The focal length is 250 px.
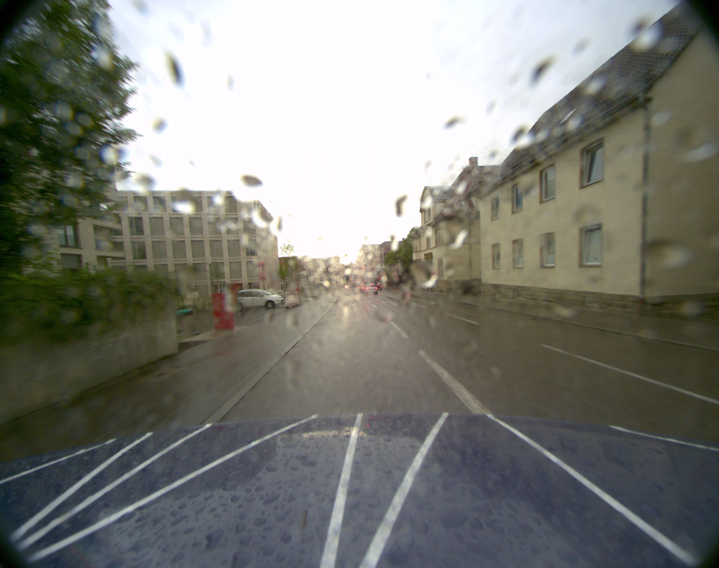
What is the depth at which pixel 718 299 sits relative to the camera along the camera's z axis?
785 centimetres

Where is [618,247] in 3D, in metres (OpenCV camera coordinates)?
(8.82, -1.35, 8.66)

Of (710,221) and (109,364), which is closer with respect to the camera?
(109,364)

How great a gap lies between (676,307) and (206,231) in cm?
5035

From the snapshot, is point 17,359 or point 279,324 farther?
point 279,324

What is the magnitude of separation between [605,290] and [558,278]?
212cm

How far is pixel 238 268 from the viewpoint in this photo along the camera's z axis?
1729 inches

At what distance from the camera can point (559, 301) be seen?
11.3m

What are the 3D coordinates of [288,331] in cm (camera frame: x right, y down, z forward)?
(-263, 162, 917)

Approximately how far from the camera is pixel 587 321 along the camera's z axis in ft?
27.5

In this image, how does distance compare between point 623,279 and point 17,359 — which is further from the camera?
point 623,279

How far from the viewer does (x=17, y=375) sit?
123 inches

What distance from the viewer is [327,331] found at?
9.09 meters

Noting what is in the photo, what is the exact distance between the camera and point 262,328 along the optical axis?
10.1m

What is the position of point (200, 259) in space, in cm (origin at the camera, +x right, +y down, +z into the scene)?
(-2671, -452, 4216)

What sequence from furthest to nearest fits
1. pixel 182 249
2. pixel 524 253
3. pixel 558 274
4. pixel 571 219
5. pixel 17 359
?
pixel 182 249 → pixel 524 253 → pixel 558 274 → pixel 571 219 → pixel 17 359

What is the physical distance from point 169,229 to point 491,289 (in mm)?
47144

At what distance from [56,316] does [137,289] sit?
6.28ft

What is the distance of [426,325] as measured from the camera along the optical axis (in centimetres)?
954

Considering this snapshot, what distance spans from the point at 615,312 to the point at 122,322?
1387cm

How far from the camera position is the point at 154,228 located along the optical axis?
40343 mm

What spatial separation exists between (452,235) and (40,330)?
2576 centimetres

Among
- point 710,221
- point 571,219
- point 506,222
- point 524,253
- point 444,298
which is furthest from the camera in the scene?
point 444,298
